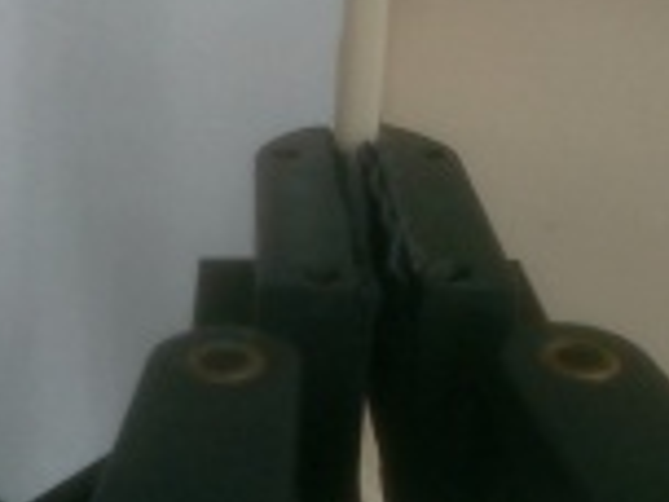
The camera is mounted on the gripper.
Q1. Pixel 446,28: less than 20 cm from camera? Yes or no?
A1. Yes.

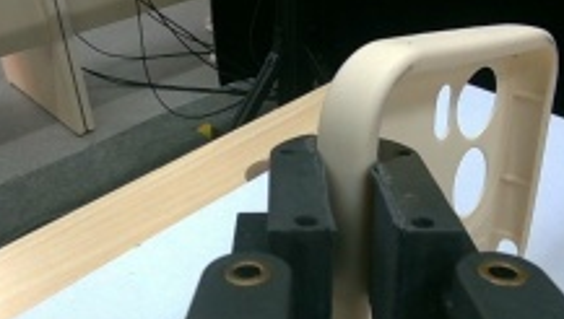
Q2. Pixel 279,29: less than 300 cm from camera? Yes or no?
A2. Yes.

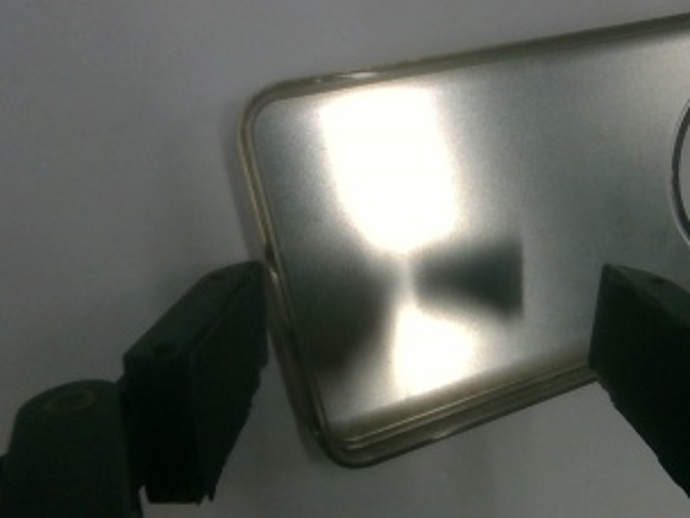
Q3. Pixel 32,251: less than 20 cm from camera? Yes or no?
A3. Yes.

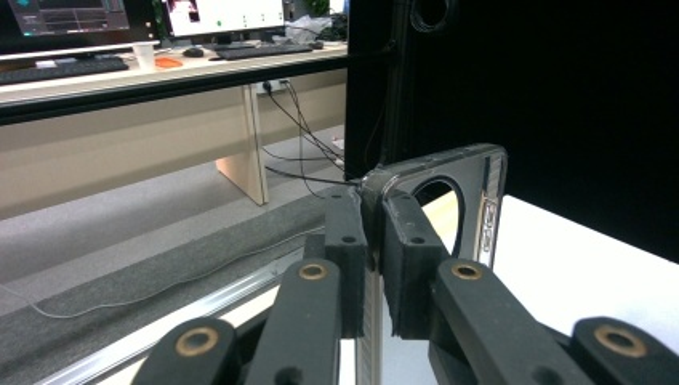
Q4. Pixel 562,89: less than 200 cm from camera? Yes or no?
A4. Yes.

